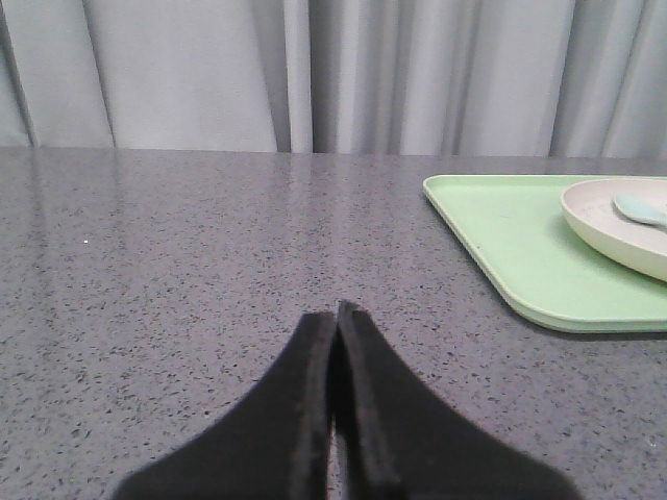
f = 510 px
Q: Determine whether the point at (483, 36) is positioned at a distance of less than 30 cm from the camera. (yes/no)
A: No
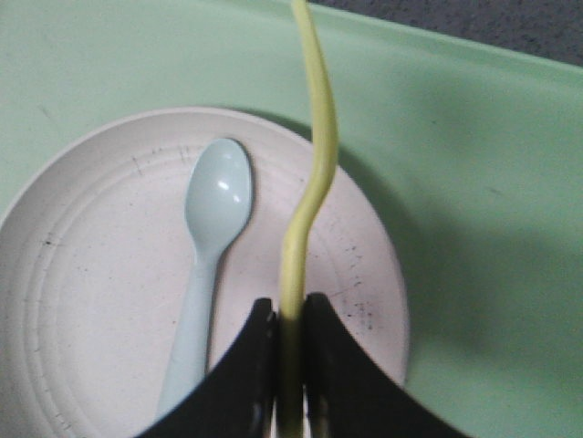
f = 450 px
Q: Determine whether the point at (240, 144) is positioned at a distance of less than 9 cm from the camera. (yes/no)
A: No
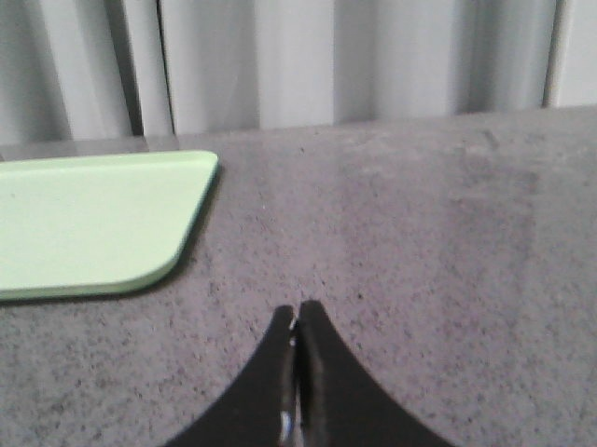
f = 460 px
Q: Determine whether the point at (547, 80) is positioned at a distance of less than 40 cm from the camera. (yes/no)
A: No
